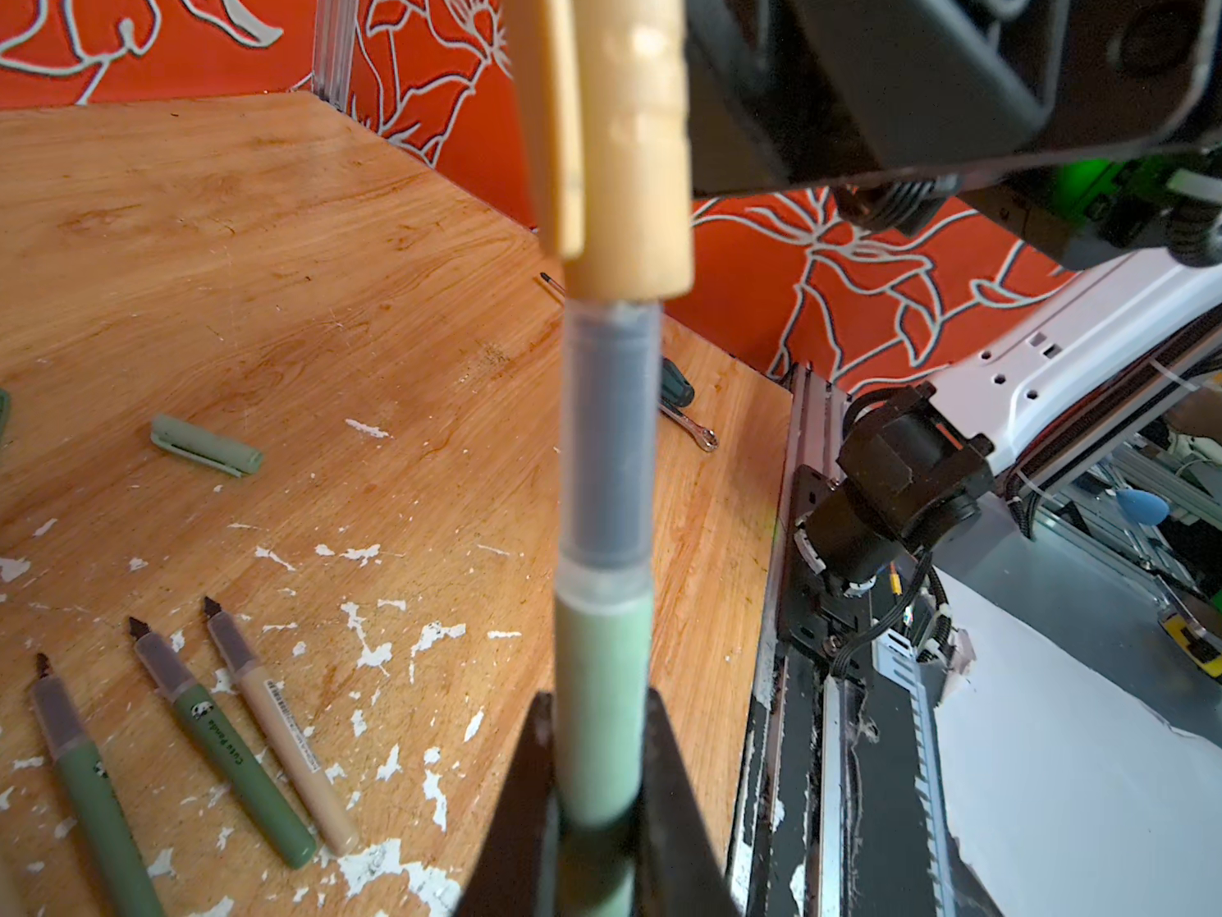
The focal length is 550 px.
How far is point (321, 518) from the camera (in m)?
0.315
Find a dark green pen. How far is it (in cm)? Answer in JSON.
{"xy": [196, 709], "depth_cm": 22.6}
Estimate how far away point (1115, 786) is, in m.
0.408
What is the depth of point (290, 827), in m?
0.214
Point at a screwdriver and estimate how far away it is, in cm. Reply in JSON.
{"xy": [678, 392], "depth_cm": 51.1}
